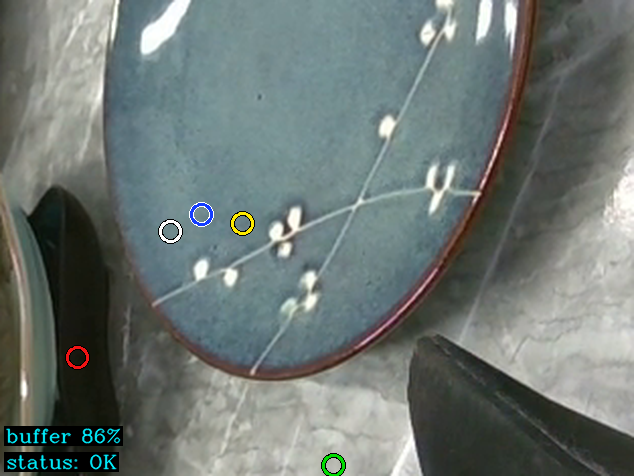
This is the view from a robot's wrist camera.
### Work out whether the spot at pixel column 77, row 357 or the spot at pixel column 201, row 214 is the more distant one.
the spot at pixel column 77, row 357

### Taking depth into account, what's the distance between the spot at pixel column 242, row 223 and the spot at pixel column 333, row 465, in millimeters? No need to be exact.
92 millimetres

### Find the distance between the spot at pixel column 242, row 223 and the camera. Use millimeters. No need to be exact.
296 millimetres

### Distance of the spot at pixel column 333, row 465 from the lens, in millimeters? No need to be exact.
272 millimetres

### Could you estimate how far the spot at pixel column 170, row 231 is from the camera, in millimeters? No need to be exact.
319 millimetres

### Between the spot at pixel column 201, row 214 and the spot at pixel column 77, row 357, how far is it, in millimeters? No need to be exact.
106 millimetres

